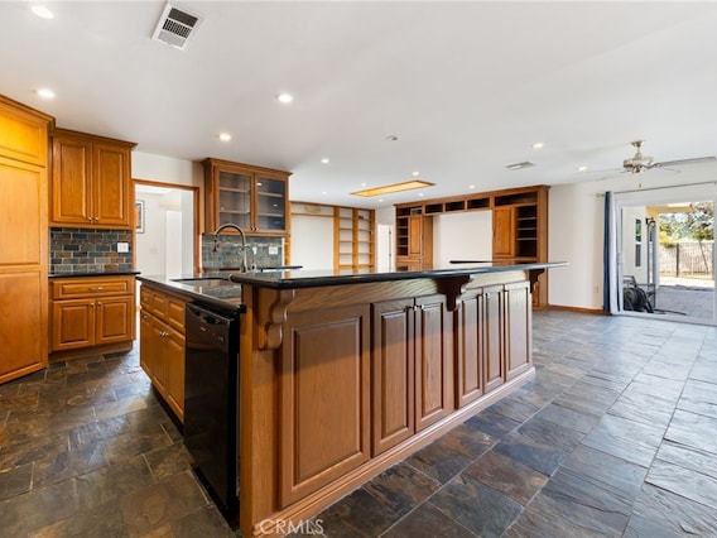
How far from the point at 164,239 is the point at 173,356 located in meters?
6.16

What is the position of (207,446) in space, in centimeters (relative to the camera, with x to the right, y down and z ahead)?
(-71, 83, 158)

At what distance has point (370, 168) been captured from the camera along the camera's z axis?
547cm

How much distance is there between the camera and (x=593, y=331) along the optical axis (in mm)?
5171

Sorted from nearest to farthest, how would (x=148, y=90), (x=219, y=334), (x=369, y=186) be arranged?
(x=219, y=334), (x=148, y=90), (x=369, y=186)

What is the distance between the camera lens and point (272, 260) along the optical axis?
5660mm

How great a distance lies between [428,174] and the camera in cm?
597

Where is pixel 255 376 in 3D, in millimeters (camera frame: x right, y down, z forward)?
(-409, 426, 1342)

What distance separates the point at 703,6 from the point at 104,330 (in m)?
5.43

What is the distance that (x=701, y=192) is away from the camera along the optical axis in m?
5.71

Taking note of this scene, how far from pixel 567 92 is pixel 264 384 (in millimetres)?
3242

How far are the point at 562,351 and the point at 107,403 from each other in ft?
14.8

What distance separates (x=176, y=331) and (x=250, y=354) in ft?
3.32

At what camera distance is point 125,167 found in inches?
156

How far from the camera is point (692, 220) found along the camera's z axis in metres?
6.23

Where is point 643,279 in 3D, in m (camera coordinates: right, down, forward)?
(5.56, 0.21, 7.09)

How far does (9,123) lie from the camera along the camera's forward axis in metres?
2.80

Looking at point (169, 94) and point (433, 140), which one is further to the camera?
point (433, 140)

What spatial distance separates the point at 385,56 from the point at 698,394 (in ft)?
11.7

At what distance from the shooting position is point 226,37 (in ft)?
6.80

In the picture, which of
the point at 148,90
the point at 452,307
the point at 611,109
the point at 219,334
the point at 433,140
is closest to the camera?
the point at 219,334

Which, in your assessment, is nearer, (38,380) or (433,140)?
(38,380)

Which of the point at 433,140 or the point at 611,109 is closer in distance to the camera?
the point at 611,109
